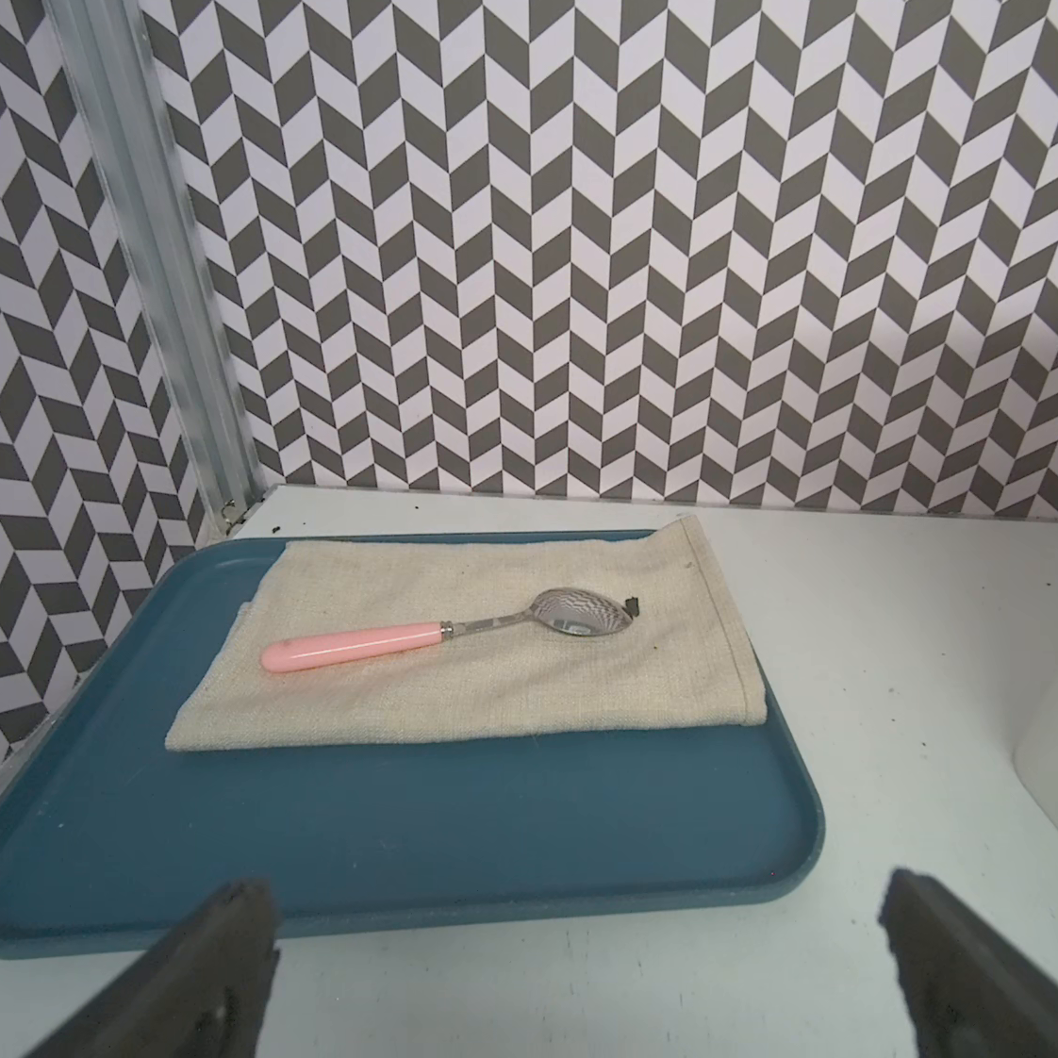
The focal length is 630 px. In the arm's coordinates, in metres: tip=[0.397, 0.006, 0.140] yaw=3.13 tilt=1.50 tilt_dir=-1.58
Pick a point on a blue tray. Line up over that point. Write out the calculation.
Blue tray: pixel (393, 835)
Spot straight below the gripper: below the picture
Error right in the picture ≈ -0.058 m
Error up in the picture ≈ 0.097 m
Picture right, in the arm's axes = (cos(yaw), sin(yaw)) = (cos(3.13), sin(3.13)) = (-1.000, 0.012)
Picture up, in the arm's axes = (-sin(yaw), cos(yaw)) = (-0.012, -1.000)
Move = error right · picture right + error up · picture up = -0.058 · (-1.000, 0.012) + 0.097 · (-0.012, -1.000) = (0.057, -0.098) m
New position = tip + move = (0.397, 0.006) + (0.057, -0.098) = (0.454, -0.092) m
Distance to move = √(0.057² + (-0.098)²) = 0.113 m
Lined up already (within 0.02 m)? 0.113 ≥ 0.02, so no
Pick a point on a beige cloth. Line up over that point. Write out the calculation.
Beige cloth: pixel (525, 678)
Spot straight below the gripper: below the picture
Error right in the picture ≈ -0.008 m
Error up in the picture ≈ 0.164 m
Picture right, in the arm's axes = (cos(yaw), sin(yaw)) = (cos(3.13), sin(3.13)) = (-1.000, 0.012)
Picture up, in the arm's axes = (-sin(yaw), cos(yaw)) = (-0.012, -1.000)
Move = error right · picture right + error up · picture up = -0.008 · (-1.000, 0.012) + 0.164 · (-0.012, -1.000) = (0.006, -0.164) m
New position = tip + move = (0.397, 0.006) + (0.006, -0.164) = (0.403, -0.158) m
Distance to move = √(0.006² + (-0.164)²) = 0.164 m
Lined up already (within 0.02 m)? 0.164 ≥ 0.02, so no
